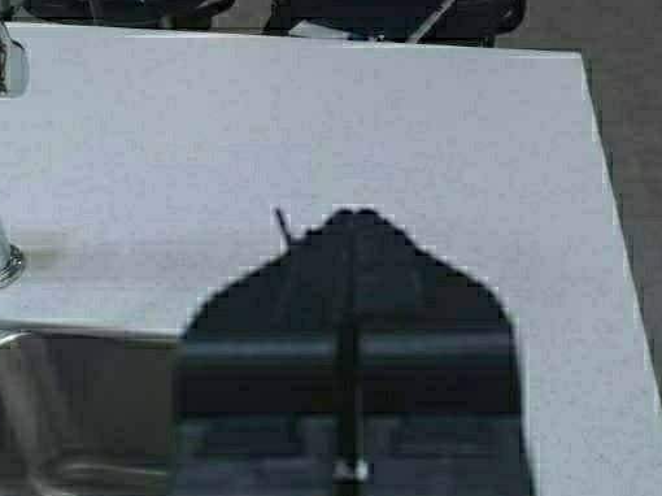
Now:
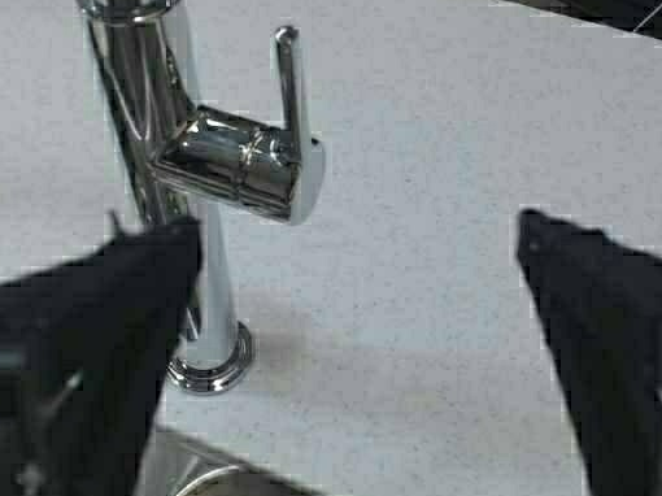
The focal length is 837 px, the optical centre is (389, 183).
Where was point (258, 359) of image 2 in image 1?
[29, 266]
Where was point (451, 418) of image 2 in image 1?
[176, 269]
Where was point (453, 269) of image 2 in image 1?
[174, 189]
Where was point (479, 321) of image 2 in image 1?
[195, 214]
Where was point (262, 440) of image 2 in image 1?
[34, 307]
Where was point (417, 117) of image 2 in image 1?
[141, 109]
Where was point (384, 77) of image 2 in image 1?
[114, 89]
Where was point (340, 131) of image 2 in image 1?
[80, 124]
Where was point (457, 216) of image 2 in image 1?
[175, 159]
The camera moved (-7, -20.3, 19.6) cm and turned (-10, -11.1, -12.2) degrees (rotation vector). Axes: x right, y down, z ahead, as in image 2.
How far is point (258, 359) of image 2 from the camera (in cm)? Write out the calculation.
In image 1: (29, 266)
Lens distortion: small
Corrected for the turn = (29, 266) rotated by (10, 11.1, 12.2) degrees = (213, 63)
Disparity in y = 63 - 359 = -296 px
Pixels from centre = 63 - 183 = -120 px
Depth = (focal length * move down - pixels from centre * move ahead) / disparity = (837 * (-20.3) - (-120) * 19.6) / (-296) = (-16991.1 - (-2352)) / (-296) = -14639.1 / (-296) = 49.5 cm
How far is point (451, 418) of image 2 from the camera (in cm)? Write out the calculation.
In image 1: (176, 269)
Lens distortion: small
Corrected for the turn = (176, 269) rotated by (10, 11.1, 12.2) degrees = (344, 94)
Disparity in y = 94 - 418 = -324 px
Pixels from centre = 94 - 183 = -89 px
Depth = (focal length * move down - pixels from centre * move ahead) / disparity = (837 * (-20.3) - (-89) * 19.6) / (-324) = (-16991.1 - (-1744.4)) / (-324) = -15246.7 / (-324) = 47.1 cm
